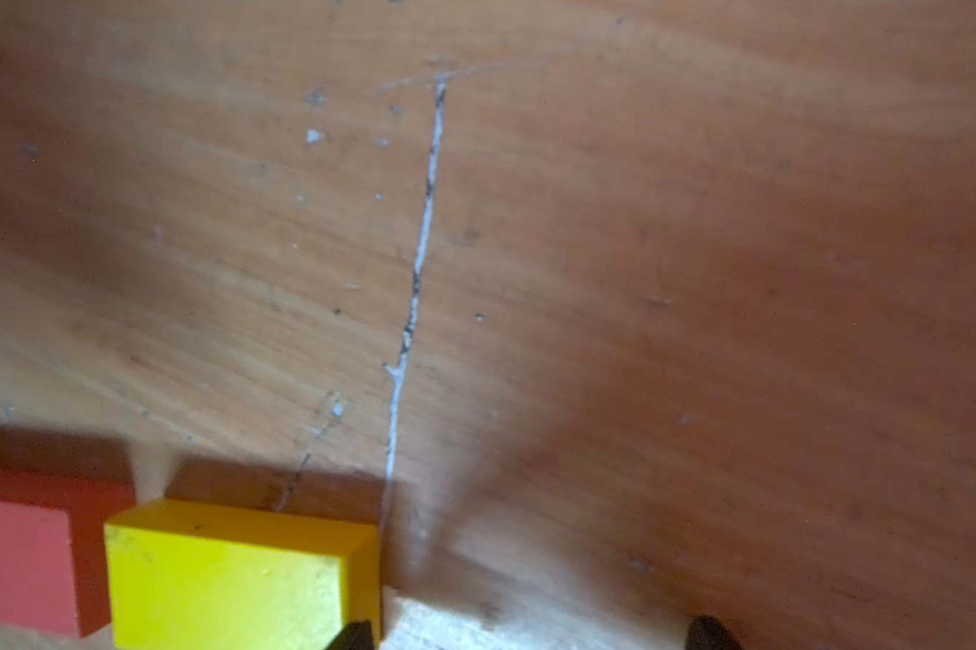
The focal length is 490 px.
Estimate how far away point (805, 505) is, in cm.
9.3
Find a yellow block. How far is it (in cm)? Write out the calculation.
Pixel: (236, 590)
Edge pixels: (109, 575), (380, 610)
Size in the image = √((380 - 109)² + (610 - 575)²) = 273 px
Actual size ≈ 5.9 cm
Depth = focal length × actual size / size in the image = 490 × 5.9 / 273 = 10.6 cm
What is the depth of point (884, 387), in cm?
8.8
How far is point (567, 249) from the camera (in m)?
0.097
